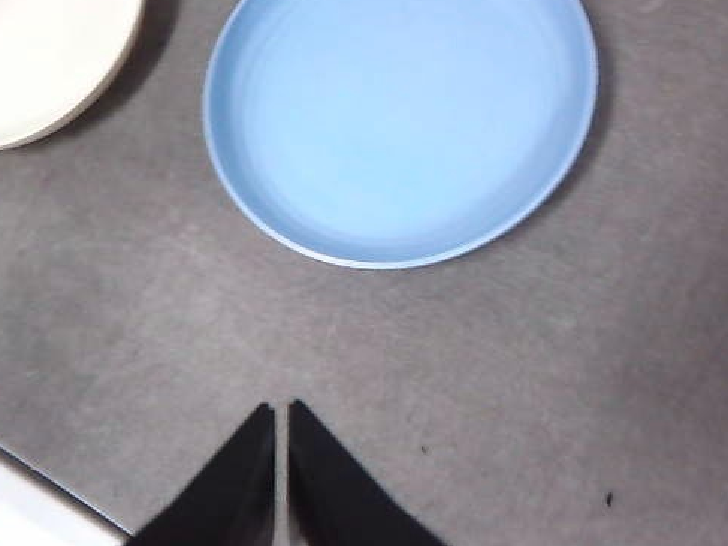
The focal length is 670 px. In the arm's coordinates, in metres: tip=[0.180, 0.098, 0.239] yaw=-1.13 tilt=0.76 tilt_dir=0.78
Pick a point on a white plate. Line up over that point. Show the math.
White plate: at (5, 20)
Going straight down, the gripper lands at: (412, 470)
Offset right in the image ≈ -0.249 m
Offset up in the image ≈ 0.285 m
Image right, in the arm's axes = (cos(yaw), sin(yaw)) = (cos(-1.13), sin(-1.13)) = (0.427, -0.904)
Image up, in the arm's axes = (-sin(yaw), cos(yaw)) = (0.904, 0.427)
Move = offset right · image right + offset up · image up = -0.249 · (0.427, -0.904) + 0.285 · (0.904, 0.427) = (0.151, 0.347) m
New position = tip + move = (0.180, 0.098) + (0.151, 0.347) = (0.331, 0.445) m
Distance to move = √(0.151² + 0.347²) = 0.378 m
Lined up before moving (within 0.02 m)? 0.378 ≥ 0.02, so no
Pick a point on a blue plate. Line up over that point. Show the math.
Blue plate: at (401, 89)
Going straight down, the gripper lands at: (412, 470)
Offset right in the image ≈ 0.006 m
Offset up in the image ≈ 0.200 m
Image right, in the arm's axes = (cos(yaw), sin(yaw)) = (cos(-1.13), sin(-1.13)) = (0.427, -0.904)
Image up, in the arm's axes = (-sin(yaw), cos(yaw)) = (0.904, 0.427)
Move = offset right · image right + offset up · image up = 0.006 · (0.427, -0.904) + 0.200 · (0.904, 0.427) = (0.183, 0.080) m
New position = tip + move = (0.180, 0.098) + (0.183, 0.080) = (0.363, 0.178) m
Distance to move = √(0.183² + 0.080²) = 0.200 m
Lined up before moving (within 0.02 m)? 0.200 ≥ 0.02, so no
